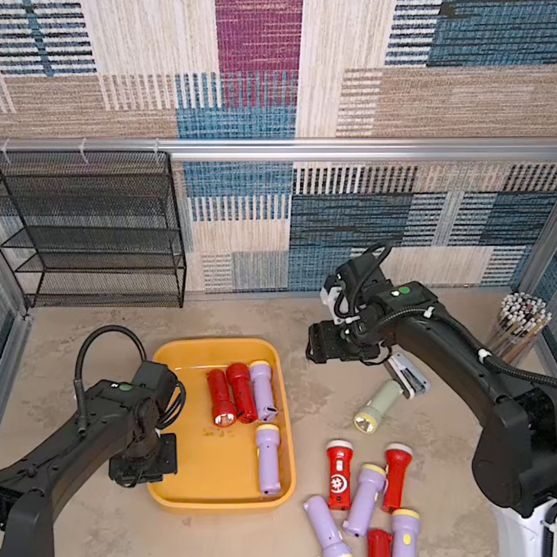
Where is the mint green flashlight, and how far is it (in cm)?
(366, 421), 98.0 cm
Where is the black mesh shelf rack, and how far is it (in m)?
(78, 226), 1.113 m
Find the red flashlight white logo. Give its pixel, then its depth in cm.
(339, 454), 93.6 cm
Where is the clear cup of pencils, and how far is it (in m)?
(523, 316), 0.928 m
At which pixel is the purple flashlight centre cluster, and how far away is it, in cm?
(371, 482), 90.0 cm
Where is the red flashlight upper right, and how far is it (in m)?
(396, 458), 0.926 m
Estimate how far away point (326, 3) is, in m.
0.79
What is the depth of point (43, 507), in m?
0.45
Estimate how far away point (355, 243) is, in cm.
116.2
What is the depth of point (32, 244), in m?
1.11
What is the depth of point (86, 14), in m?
0.79
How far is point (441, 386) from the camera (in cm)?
104.6
